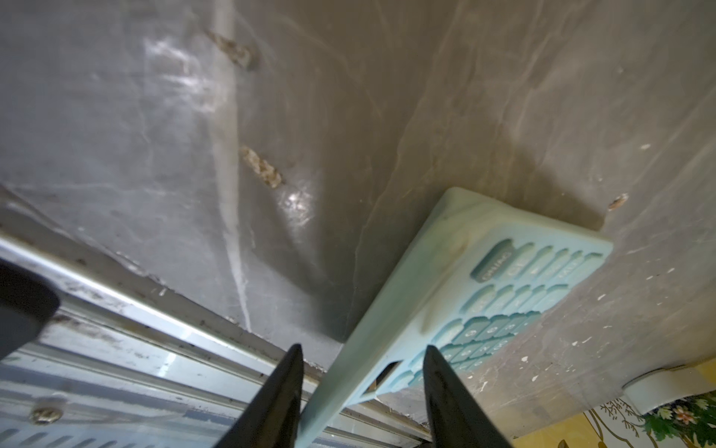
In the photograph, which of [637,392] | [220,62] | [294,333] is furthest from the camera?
[637,392]

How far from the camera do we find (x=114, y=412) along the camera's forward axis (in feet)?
0.427

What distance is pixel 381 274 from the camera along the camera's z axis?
11.7 centimetres

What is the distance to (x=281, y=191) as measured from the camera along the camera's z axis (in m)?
0.083

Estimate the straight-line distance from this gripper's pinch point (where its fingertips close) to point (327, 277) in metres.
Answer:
0.033

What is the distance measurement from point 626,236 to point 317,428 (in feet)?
0.635

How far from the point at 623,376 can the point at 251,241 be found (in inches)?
23.08

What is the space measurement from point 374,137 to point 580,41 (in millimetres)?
68

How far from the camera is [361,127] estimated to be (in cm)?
7.7

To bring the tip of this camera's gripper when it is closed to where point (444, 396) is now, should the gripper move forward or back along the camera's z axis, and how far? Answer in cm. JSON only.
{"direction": "back", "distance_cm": 2.3}

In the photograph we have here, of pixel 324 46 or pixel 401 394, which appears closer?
pixel 324 46

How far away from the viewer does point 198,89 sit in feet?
0.204

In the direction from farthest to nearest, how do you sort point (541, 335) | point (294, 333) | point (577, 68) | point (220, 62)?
point (541, 335), point (294, 333), point (577, 68), point (220, 62)

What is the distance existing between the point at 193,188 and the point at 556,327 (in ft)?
0.884

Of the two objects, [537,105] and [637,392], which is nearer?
[537,105]

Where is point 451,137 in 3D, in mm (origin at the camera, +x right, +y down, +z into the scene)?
(31, -26, 85)

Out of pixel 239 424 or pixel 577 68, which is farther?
pixel 577 68

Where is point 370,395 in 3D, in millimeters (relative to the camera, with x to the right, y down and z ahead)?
(6, 81, 122)

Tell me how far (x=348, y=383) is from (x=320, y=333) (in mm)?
41

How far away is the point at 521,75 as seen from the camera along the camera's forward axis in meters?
0.078

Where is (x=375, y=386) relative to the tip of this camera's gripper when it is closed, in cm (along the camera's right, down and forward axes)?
(0.8, 2.5, 2.4)

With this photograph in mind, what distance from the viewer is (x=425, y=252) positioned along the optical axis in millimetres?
83

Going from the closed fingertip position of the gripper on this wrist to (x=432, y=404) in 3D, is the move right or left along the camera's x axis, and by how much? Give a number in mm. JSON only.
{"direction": "right", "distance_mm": 24}

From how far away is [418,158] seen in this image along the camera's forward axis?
0.287 ft

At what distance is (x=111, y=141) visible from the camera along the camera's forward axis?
0.212 feet

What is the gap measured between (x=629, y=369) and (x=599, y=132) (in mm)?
470

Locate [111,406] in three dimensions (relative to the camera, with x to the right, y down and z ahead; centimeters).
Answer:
(-12.6, 8.9, 12.6)
